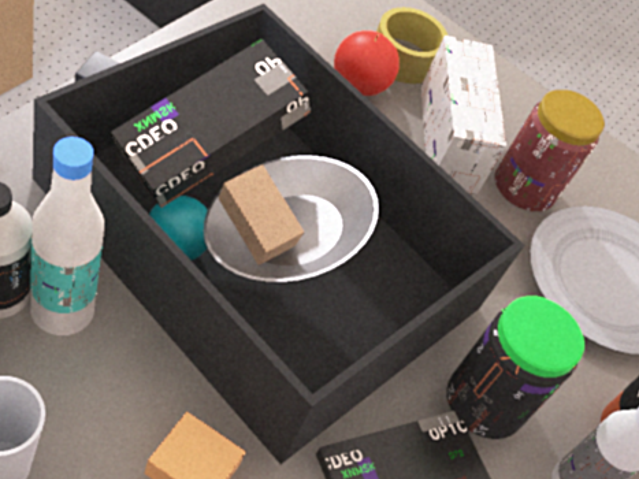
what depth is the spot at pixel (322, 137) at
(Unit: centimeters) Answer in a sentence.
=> I'd say 109.3 cm.
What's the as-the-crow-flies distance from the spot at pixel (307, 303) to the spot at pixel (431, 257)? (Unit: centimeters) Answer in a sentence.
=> It comes to 15.7 cm.
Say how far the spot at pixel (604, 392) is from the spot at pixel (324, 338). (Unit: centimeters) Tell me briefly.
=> roughly 30.8 cm
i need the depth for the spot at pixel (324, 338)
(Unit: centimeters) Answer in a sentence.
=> Its depth is about 96.7 cm.
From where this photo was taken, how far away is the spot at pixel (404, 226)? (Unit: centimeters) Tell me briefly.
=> Close to 105.9 cm.
